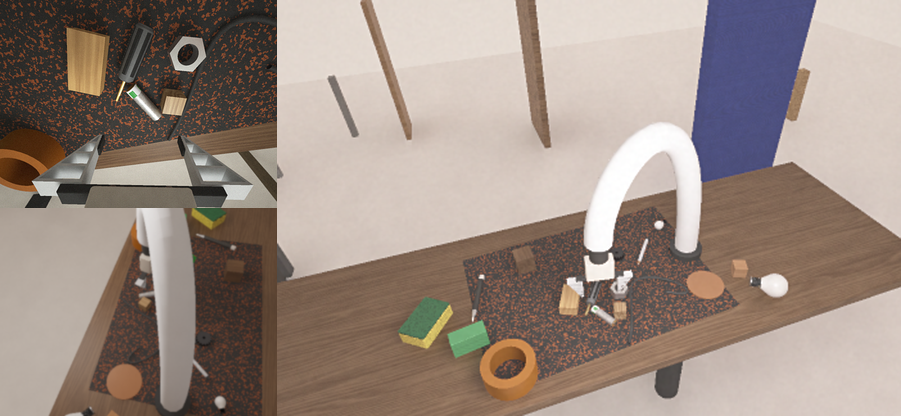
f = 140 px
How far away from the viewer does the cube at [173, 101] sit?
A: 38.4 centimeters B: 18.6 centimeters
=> B
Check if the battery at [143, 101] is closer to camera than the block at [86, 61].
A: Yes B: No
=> B
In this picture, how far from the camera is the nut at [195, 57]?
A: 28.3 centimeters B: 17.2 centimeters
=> B
